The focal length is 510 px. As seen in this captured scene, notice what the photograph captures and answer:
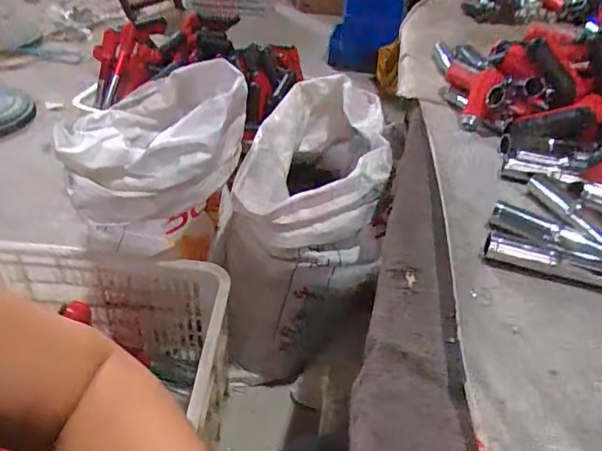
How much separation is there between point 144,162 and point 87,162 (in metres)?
0.100

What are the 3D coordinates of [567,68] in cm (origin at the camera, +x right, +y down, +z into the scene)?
(40.9, -24.2, 77.7)

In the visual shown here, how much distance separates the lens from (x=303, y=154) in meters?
1.114

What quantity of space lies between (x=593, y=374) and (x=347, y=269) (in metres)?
0.468

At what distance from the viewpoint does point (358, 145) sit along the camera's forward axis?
103.5 cm

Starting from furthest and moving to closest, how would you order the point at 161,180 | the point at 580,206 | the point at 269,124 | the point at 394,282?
the point at 269,124 > the point at 161,180 > the point at 580,206 > the point at 394,282

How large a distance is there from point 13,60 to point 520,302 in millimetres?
2301

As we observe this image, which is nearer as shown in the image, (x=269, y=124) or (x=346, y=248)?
(x=346, y=248)

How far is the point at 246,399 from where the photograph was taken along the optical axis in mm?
1027

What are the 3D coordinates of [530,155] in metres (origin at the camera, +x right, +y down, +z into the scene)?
(0.294, -0.090, 0.648)

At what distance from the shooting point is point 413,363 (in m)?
0.410

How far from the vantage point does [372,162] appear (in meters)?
0.827

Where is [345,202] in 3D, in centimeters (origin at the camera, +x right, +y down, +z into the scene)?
(7.0, -3.6, 80.3)

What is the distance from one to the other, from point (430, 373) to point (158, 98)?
0.837 metres

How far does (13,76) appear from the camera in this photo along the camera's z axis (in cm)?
203.0

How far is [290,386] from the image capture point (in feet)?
3.381

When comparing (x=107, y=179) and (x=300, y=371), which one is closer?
(x=107, y=179)

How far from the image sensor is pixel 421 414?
377 millimetres

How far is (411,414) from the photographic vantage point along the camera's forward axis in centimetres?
37.8

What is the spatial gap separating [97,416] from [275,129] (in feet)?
2.463

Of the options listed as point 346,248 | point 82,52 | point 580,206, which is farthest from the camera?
point 82,52

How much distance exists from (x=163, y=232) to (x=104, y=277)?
0.138 m

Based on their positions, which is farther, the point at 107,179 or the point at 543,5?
the point at 543,5
